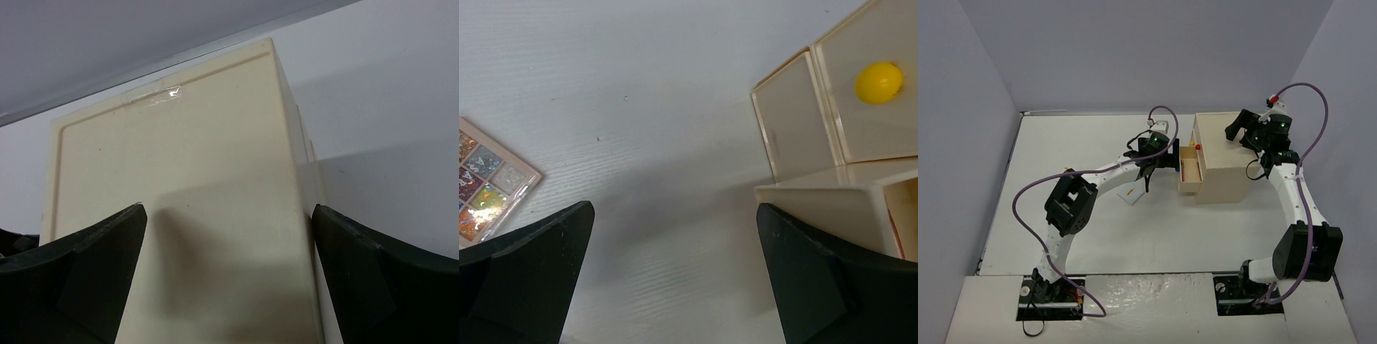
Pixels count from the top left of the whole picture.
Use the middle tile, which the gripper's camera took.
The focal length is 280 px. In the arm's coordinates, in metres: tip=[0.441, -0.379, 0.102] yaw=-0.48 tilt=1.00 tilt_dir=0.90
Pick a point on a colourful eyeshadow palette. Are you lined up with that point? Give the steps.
Colourful eyeshadow palette: pixel (487, 191)
Spot straight below the gripper: (653, 205)
Offset right in the image ≈ -0.115 m
Offset up in the image ≈ 0.011 m
Image right, in the arm's axes = (cos(yaw), sin(yaw)) = (cos(-0.48), sin(-0.48)) = (0.887, -0.462)
Image up, in the arm's axes = (-sin(yaw), cos(yaw)) = (0.462, 0.887)
Move = offset right * image right + offset up * image up = -0.115 * (0.887, -0.462) + 0.011 * (0.462, 0.887) = (-0.097, 0.063) m
Goal = tip + move = (0.441, -0.379) + (-0.097, 0.063) = (0.344, -0.316) m
Distance to move = sqrt((-0.097)^2 + 0.063^2) = 0.116 m
Lined up (within 0.02 m)? 0.116 >= 0.02, so no
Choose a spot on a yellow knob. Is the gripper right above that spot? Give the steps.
Yellow knob: pixel (879, 81)
Spot straight below the gripper: (653, 205)
Offset right in the image ≈ 0.084 m
Offset up in the image ≈ 0.060 m
Image right, in the arm's axes = (cos(yaw), sin(yaw)) = (cos(-0.48), sin(-0.48)) = (0.887, -0.462)
Image up, in the arm's axes = (-sin(yaw), cos(yaw)) = (0.462, 0.887)
Move = offset right * image right + offset up * image up = 0.084 * (0.887, -0.462) + 0.060 * (0.462, 0.887) = (0.102, 0.014) m
Goal = tip + move = (0.441, -0.379) + (0.102, 0.014) = (0.543, -0.365) m
Distance to move = sqrt(0.102^2 + 0.014^2) = 0.103 m
Lined up (within 0.02 m)? 0.103 >= 0.02, so no
